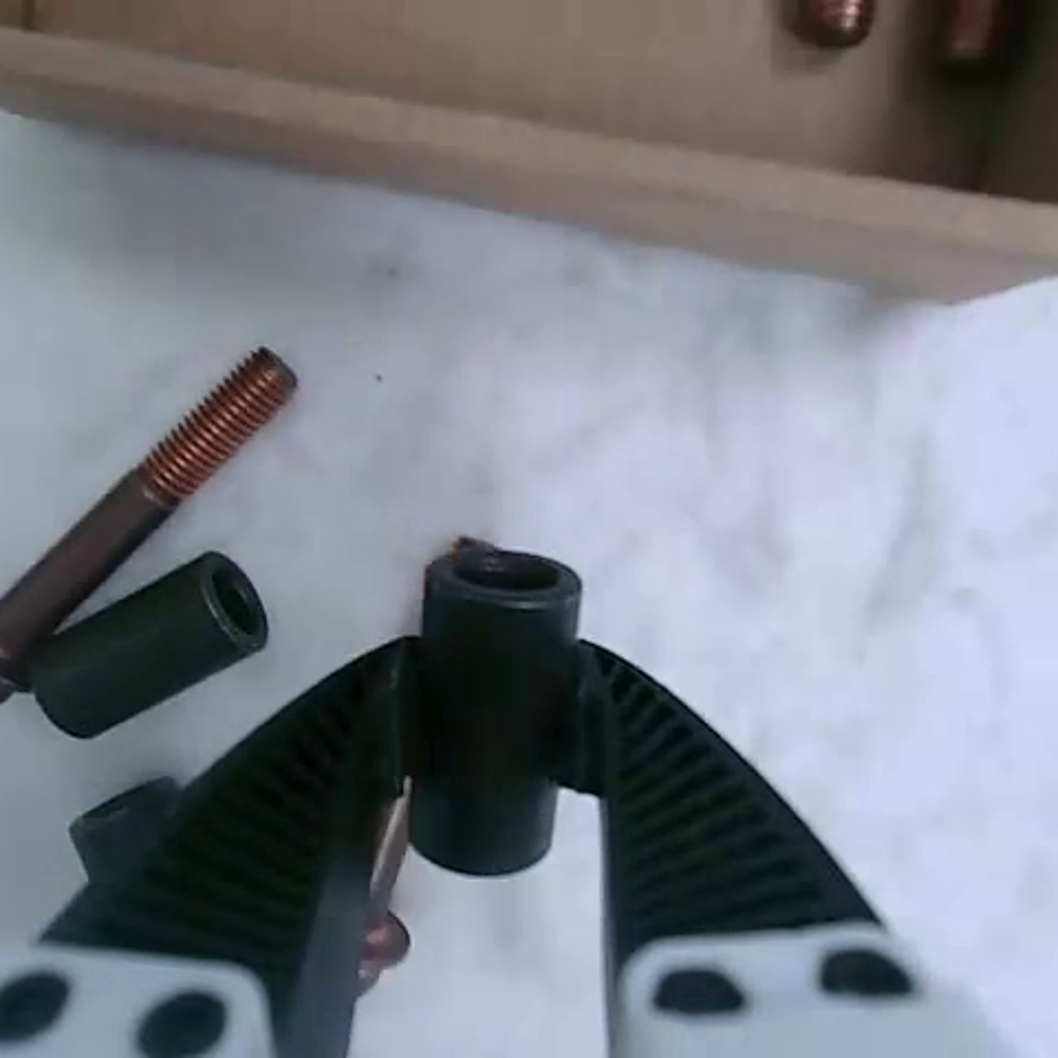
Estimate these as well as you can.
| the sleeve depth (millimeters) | 120 |
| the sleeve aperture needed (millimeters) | 19 |
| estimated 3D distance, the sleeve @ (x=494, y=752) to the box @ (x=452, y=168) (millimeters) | 72 |
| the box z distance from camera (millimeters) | 125 |
